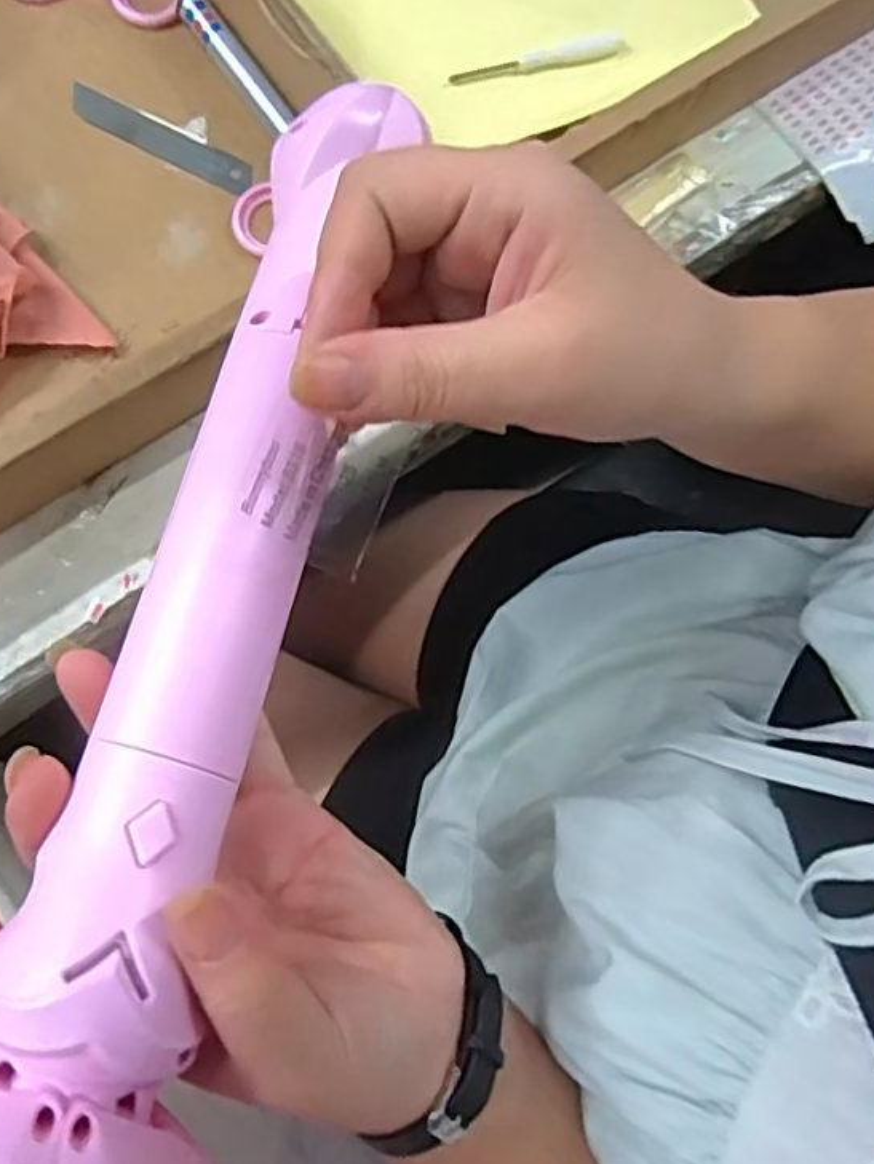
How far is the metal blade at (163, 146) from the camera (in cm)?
42.5
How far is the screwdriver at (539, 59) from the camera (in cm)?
43.1
